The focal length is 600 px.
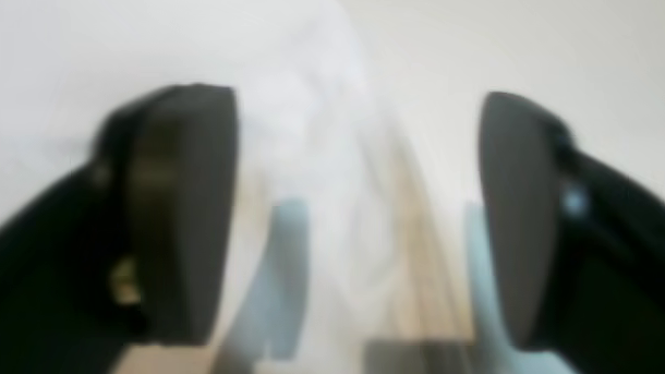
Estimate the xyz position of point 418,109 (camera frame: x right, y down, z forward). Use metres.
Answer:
(0.027, -0.024, 0.188)

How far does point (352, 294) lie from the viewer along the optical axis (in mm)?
184

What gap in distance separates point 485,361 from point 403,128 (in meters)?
0.075

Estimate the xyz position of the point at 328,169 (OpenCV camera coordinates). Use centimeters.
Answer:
(-0.1, -0.6, 18.9)

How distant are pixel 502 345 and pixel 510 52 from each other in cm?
9.0

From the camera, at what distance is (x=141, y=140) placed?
87 mm

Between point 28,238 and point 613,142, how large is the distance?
16.3 centimetres

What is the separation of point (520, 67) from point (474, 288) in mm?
70

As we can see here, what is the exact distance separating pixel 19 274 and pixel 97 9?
0.156 m

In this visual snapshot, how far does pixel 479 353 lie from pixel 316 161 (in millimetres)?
77

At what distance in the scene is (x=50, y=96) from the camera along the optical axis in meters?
0.202

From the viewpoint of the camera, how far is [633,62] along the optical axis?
0.182 metres

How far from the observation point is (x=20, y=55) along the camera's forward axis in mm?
204

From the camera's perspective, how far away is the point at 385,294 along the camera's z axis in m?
0.183

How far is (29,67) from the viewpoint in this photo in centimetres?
20.4

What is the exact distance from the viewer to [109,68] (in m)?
0.201

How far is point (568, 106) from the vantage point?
0.183 metres

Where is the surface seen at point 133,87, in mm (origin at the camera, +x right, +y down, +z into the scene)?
(-65, -33, 199)
